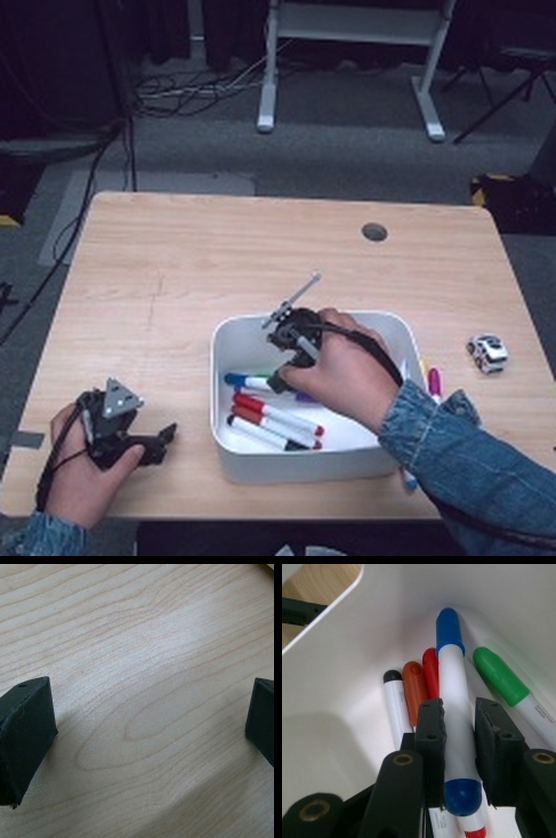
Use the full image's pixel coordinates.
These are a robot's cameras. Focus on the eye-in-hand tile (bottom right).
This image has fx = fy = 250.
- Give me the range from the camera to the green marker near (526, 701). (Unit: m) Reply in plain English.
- It's roughly 0.159 m from the lens.
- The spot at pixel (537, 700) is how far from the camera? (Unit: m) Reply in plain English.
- That's 0.162 m.
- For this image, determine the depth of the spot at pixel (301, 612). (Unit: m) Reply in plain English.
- About 0.192 m from the camera.
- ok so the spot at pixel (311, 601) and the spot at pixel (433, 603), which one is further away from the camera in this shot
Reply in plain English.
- The spot at pixel (311, 601) is further.
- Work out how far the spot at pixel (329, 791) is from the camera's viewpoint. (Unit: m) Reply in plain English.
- I'd say 0.182 m.
